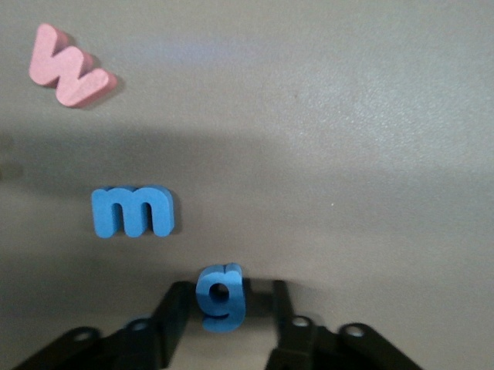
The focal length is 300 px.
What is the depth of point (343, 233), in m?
0.15
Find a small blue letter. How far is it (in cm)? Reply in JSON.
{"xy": [225, 311], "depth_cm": 14.8}
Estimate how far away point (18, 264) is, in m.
0.15
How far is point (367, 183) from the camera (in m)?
0.15
